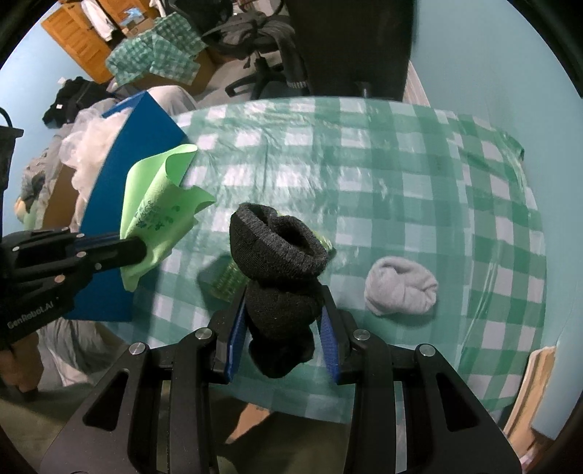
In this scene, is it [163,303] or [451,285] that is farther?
[163,303]

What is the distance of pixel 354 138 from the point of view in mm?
244

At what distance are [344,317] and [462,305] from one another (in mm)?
173

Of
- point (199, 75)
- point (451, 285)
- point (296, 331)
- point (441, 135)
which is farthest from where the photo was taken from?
point (199, 75)

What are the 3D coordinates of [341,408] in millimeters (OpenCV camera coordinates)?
(57, 167, 165)

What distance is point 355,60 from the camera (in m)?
0.711

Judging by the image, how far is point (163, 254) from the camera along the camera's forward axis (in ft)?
0.458

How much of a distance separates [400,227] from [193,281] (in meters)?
0.233

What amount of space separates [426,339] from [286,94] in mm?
1464

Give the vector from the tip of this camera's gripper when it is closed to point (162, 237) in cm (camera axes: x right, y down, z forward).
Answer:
(-8.2, -3.6, 0.7)

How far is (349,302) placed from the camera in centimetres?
19.7

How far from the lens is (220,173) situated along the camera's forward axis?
0.276m

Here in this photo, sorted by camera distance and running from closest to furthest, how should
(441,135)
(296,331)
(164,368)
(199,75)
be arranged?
(164,368) < (296,331) < (441,135) < (199,75)

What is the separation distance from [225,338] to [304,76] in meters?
1.306

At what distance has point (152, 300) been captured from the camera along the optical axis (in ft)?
0.815

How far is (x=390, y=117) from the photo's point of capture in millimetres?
240

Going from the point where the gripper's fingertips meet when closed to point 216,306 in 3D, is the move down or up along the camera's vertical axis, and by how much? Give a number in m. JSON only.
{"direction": "down", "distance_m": 0.039}

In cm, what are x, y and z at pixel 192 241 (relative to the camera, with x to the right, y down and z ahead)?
(-11.0, 0.5, 25.8)

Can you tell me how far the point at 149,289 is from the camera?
0.255 metres

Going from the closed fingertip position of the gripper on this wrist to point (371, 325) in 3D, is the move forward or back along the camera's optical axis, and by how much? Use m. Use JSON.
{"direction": "forward", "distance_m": 0.056}

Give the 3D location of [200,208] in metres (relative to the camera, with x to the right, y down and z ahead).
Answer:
(-0.054, -0.018, 0.140)

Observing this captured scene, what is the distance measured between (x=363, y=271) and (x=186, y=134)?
1.090 ft

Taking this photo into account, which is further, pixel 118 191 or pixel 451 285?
pixel 118 191

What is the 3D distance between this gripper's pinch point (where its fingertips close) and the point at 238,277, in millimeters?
101

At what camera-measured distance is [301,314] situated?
93 mm

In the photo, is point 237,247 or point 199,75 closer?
point 237,247

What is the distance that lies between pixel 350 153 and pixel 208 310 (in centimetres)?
23.8
